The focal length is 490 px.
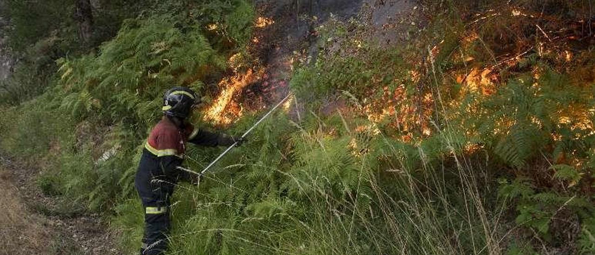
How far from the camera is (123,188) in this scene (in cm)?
646

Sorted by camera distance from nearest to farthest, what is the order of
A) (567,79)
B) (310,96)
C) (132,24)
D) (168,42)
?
(567,79) < (310,96) < (168,42) < (132,24)

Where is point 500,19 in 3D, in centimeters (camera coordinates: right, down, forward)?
(190, -101, 464)

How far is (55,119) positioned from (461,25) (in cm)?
833

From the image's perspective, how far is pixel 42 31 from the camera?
41.2 ft

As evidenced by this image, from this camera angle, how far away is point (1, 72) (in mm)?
15770

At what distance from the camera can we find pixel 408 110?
16.5 ft

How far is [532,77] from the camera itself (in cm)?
426

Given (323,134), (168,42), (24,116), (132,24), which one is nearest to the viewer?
(323,134)

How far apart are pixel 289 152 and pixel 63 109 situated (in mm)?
6184

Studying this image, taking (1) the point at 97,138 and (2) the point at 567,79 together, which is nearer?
(2) the point at 567,79

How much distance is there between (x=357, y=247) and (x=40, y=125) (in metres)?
9.15

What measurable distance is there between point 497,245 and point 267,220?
92.1 inches

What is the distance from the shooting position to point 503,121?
395 centimetres

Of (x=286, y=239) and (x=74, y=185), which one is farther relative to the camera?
(x=74, y=185)

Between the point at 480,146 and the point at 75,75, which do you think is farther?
the point at 75,75

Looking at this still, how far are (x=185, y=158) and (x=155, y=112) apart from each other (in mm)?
1726

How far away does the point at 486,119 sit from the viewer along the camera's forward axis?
4.01m

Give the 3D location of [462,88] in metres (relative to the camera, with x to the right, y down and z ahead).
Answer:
(1.57, -0.37, 4.70)

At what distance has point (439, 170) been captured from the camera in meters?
4.52

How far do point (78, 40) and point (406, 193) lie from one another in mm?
10078

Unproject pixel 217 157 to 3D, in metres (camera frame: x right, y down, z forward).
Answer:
(-1.00, 0.37, 6.14)

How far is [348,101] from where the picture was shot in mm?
5570
